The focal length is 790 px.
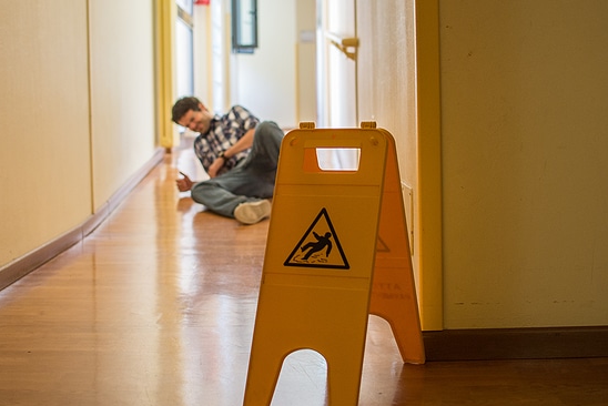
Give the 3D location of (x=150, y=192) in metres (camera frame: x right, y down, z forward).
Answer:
(-1.03, -0.07, 5.26)

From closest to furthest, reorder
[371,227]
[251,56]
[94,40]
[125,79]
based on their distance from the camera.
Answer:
[371,227] < [94,40] < [125,79] < [251,56]

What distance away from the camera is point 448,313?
6.29ft

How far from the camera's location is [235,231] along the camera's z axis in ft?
12.5

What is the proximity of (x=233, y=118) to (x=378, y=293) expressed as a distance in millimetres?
3122

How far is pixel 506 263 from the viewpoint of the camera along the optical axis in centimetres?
192

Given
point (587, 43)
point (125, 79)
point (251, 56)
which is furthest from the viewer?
point (251, 56)

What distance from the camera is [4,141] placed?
2.66 metres

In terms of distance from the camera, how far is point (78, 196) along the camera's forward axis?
3.64 metres

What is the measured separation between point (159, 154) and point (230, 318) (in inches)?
204

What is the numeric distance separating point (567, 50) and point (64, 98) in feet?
7.56

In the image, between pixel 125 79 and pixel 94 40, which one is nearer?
pixel 94 40

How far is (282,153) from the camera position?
1.66m

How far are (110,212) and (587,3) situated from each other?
3.06m

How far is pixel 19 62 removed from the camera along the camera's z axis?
2.82 metres

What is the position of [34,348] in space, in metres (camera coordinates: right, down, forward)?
(-0.68, 0.37, 1.98)

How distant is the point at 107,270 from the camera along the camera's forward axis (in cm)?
293

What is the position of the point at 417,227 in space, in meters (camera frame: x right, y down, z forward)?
(0.27, 0.06, 1.93)

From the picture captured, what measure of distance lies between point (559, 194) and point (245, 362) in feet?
2.74

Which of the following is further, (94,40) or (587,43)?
(94,40)

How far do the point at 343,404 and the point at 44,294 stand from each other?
1.39 meters

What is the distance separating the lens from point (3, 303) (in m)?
2.44

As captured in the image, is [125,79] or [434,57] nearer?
[434,57]
